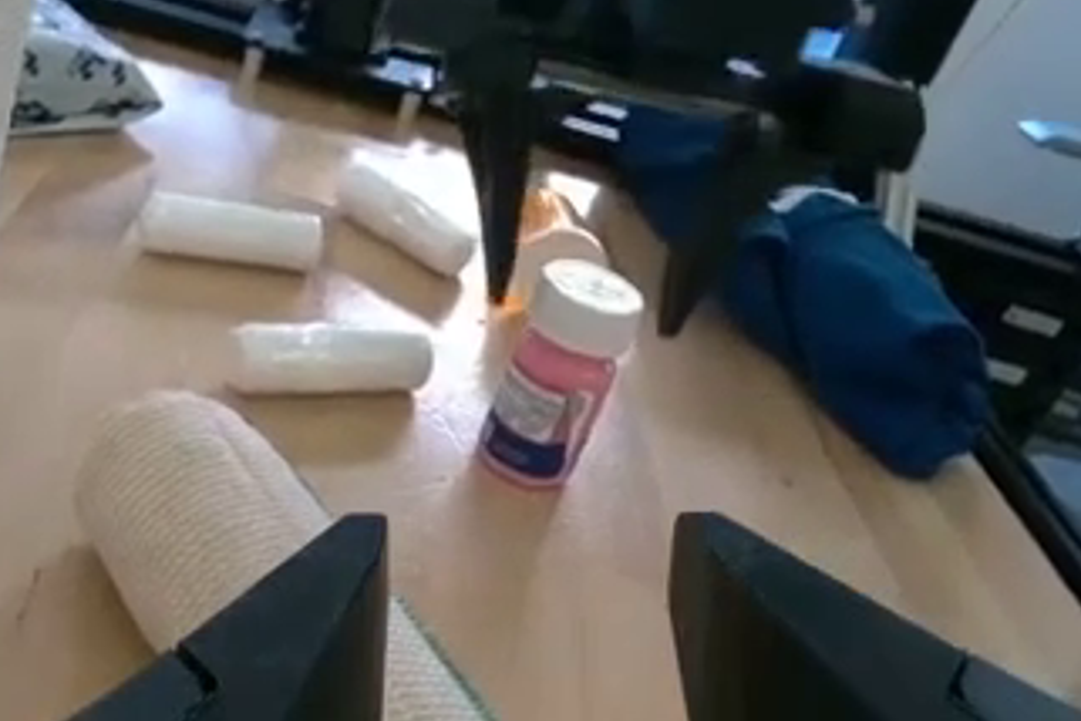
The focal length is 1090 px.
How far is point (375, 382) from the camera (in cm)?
43.2
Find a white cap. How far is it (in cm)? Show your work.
Position in the image: (584, 308)
Edges: (537, 292), (637, 325)
Size in pixels = sqrt((637 - 537)^2 + (325 - 292)^2) = 105 px
Physical size ≈ 3.7 cm
Depth = focal length * physical size / size in pixels = 1090 * 3.7 / 105 = 38.4 cm
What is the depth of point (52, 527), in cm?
33.0
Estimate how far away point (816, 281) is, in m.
0.552
